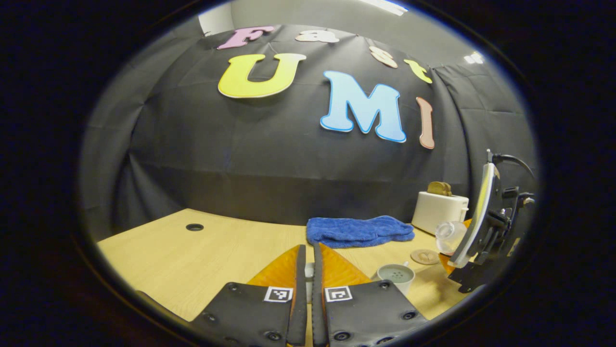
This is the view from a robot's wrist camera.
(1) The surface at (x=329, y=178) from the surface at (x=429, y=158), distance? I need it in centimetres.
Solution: 53.7
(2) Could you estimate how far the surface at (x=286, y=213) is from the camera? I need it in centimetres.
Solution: 52.1
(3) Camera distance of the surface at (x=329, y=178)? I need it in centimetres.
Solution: 52.5
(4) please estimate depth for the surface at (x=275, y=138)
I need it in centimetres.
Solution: 49.3
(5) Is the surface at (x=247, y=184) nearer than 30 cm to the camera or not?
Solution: No.
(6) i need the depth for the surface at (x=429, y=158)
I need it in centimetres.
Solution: 57.4
